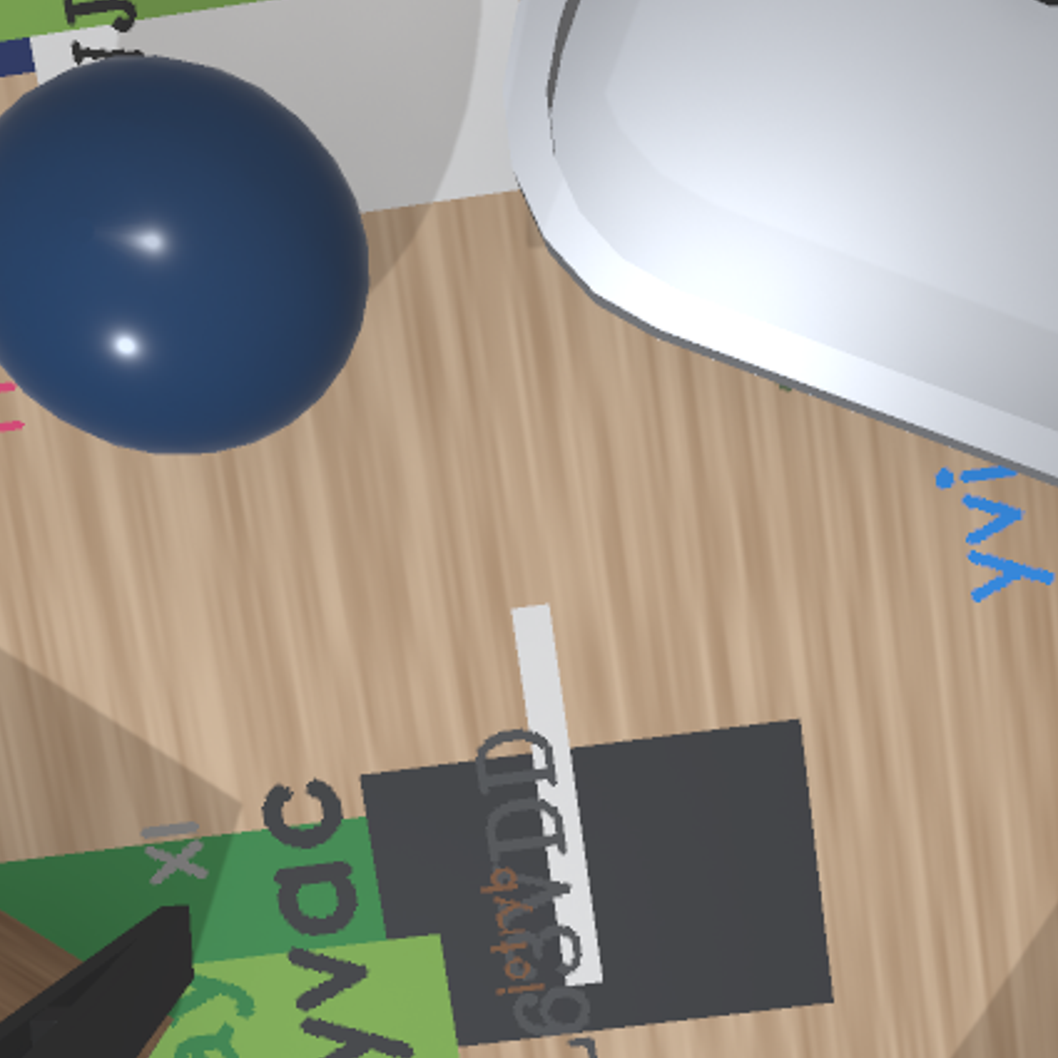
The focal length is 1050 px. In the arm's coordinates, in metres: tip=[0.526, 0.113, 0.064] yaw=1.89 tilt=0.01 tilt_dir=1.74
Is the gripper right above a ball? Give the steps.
Ball: at (163, 255)
Where the gripper would land: (616, 727)
Offset right in the image ≈ -0.055 m
Offset up in the image ≈ 0.078 m
Image right, in the arm's axes = (cos(yaw), sin(yaw)) = (cos(1.89), sin(1.89)) = (-0.314, 0.949)
Image up, in the arm's axes = (-sin(yaw), cos(yaw)) = (-0.949, -0.314)
Move = offset right · image right + offset up · image up = -0.055 · (-0.314, 0.949) + 0.078 · (-0.949, -0.314) = (-0.057, -0.077) m
Target = tip + move = (0.526, 0.113) + (-0.057, -0.077) = (0.469, 0.036) m
Length of the move = √((-0.057)² + (-0.077)²) = 0.096 m
Lined up (within 0.02 m)? 0.096 ≥ 0.02, so no
